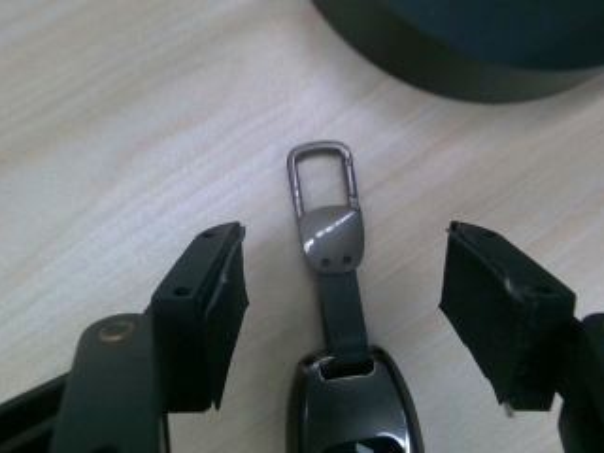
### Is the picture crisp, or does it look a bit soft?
It looks a bit soft and slightly grainy.

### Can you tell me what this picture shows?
A dark key fob with a strap and metal clip lies on a light wooden surface between two black gripper fingers, with part of a dark round-edged object at the top right.

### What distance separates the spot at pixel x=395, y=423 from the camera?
Roughly 0.113 metres.

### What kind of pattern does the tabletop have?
Pale wood grain

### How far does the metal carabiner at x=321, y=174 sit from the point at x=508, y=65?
Roughly 0.062 metres.

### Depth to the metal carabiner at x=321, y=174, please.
Roughly 0.136 metres.

